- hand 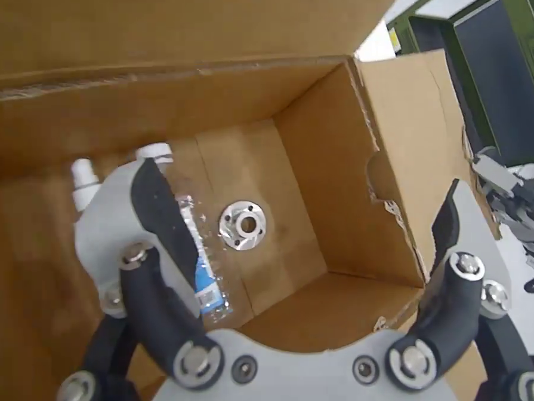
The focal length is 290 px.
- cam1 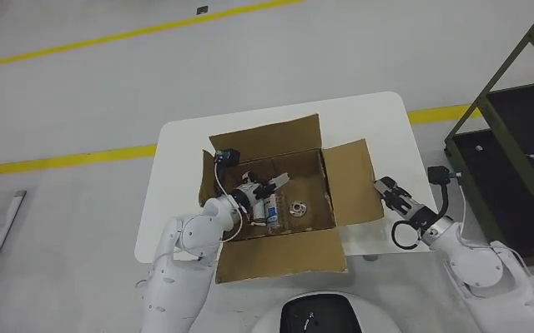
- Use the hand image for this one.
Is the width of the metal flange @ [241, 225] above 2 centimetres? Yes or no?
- yes
